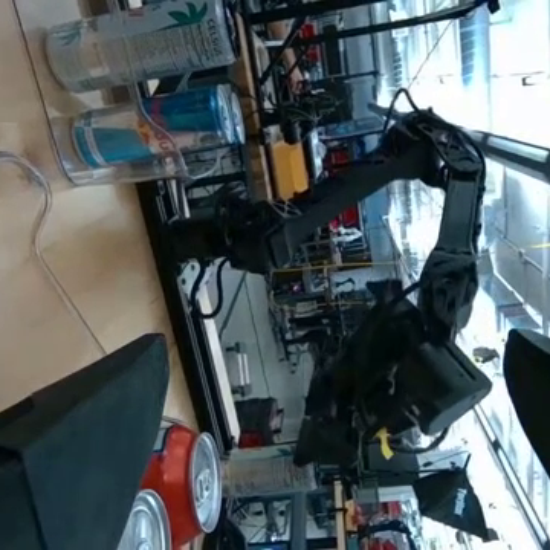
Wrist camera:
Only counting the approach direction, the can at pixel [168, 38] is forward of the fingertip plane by 29.8 cm.
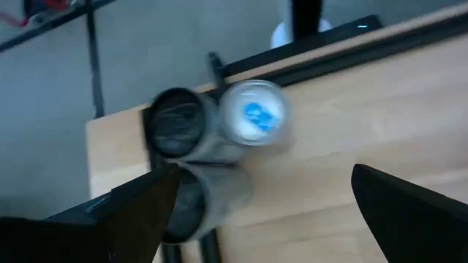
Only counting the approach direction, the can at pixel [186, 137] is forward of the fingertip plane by 6.8 cm.
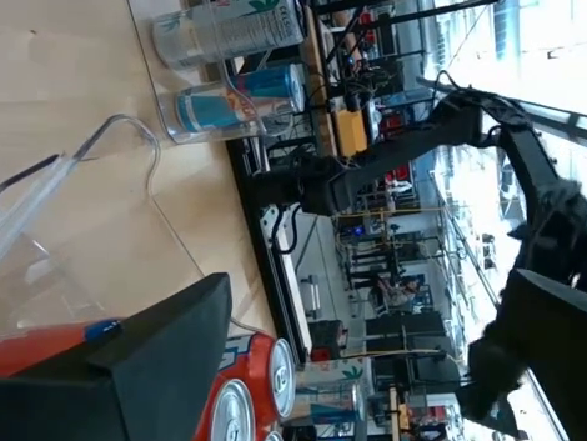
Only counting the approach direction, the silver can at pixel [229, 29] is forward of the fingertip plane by 30.8 cm.
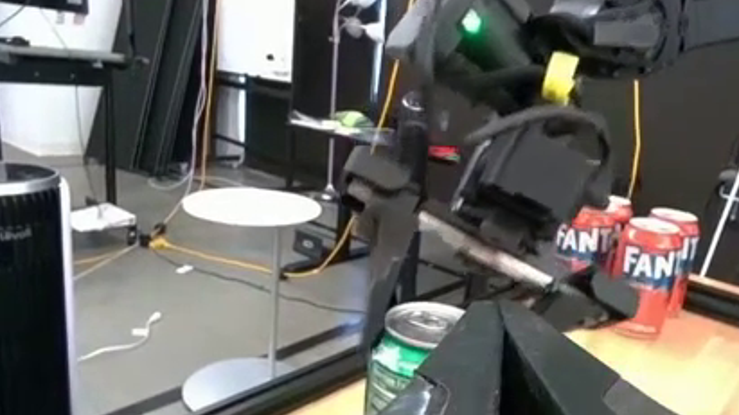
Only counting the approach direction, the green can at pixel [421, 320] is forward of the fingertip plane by 18.3 cm.
